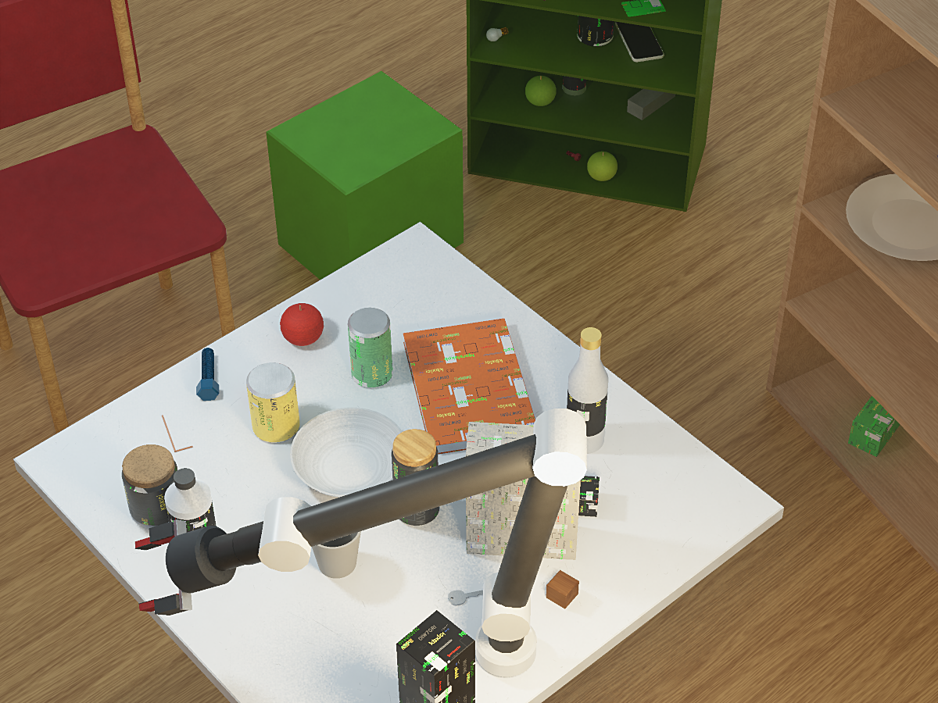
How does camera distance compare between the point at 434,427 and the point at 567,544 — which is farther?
the point at 434,427

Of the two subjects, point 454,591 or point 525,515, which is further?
point 454,591

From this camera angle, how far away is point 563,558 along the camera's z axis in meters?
2.686

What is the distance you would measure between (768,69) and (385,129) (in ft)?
3.932

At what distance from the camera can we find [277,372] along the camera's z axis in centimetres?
279.9

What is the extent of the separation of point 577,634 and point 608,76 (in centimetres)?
185.5

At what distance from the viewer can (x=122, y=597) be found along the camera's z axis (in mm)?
3582

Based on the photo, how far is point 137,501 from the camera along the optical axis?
2.692 meters

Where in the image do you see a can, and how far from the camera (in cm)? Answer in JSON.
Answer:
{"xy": [370, 347], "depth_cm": 285.3}

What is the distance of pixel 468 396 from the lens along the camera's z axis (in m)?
2.883

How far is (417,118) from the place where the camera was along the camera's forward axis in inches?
159.39

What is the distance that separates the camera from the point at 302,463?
279.0 centimetres

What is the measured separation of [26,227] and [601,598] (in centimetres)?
157.4

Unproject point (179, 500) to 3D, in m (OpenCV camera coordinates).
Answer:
(-0.411, 0.211, 2.623)

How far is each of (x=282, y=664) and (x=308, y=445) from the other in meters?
0.385

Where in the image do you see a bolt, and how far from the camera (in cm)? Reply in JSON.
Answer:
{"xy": [207, 381], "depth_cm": 289.5}

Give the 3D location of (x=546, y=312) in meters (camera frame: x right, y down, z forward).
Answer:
(0.173, -0.086, 4.115)

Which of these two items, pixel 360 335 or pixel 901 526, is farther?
pixel 901 526

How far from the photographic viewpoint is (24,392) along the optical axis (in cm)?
395.7
